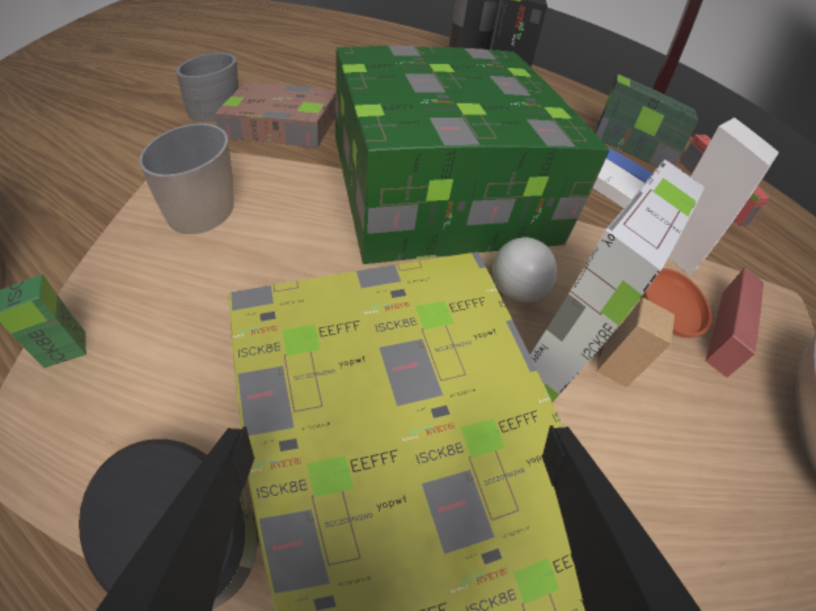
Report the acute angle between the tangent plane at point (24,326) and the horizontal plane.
90°.

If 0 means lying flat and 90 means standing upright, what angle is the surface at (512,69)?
0°.

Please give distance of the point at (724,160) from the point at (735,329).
12.5 centimetres.

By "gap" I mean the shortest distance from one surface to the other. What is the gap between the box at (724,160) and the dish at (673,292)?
1.7 centimetres.

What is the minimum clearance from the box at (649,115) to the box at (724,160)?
10.4 centimetres.

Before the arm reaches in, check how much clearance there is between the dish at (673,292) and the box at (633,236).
3.2 centimetres.

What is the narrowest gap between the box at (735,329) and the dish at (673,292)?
0.8 centimetres.

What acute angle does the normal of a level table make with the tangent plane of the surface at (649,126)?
0°.

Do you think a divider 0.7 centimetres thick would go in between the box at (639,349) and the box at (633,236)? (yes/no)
No.

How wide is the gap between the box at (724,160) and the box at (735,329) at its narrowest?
3.3 centimetres.

